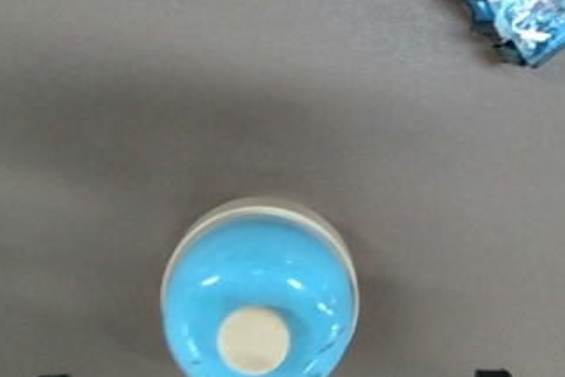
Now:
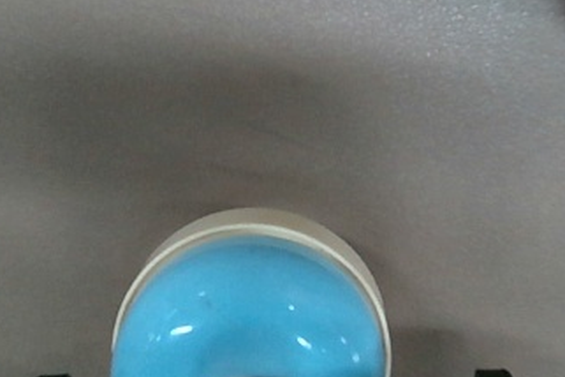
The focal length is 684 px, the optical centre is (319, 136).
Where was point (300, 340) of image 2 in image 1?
[294, 283]
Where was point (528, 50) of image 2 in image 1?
[451, 80]
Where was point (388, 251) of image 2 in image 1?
[355, 225]
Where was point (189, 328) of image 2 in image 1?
[218, 277]
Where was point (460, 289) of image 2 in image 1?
[408, 252]
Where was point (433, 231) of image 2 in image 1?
[388, 210]
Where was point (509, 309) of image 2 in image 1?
[444, 265]
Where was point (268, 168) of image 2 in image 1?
[269, 167]
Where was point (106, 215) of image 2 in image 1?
[153, 204]
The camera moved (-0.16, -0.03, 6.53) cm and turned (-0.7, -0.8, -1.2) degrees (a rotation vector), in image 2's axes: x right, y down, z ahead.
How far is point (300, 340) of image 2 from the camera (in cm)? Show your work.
Same point in image 1: (294, 283)
Lens distortion: small
Corrected for the turn = (294, 283) rotated by (0.7, 0.8, 1.2) degrees = (301, 274)
Shift in y = 274 - 340 = -66 px
Pixels from centre = 274 - 136 = 138 px
Depth = (focal length × move down - pixels from centre × move ahead) / shift = (684 × (-0.03) - 138 × 6.53) / (-66) = (-20.52 - 901.14) / (-66) = -921.66 / (-66) = 14.0 cm
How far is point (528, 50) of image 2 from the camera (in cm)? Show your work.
Same point in image 1: (451, 80)
Lens distortion: small
Corrected for the turn = (451, 80) rotated by (0.7, 0.8, 1.2) degrees = (462, 74)
Shift in x = 462 - 528 = -66 px
Pixels from centre = 462 - 319 = 143 px
Depth = (focal length × move right - pixels from centre × move ahead) / shift = (684 × (-0.16) - 143 × 6.53) / (-66) = (-109.44 - 933.79) / (-66) = -1043.23 / (-66) = 15.8 cm
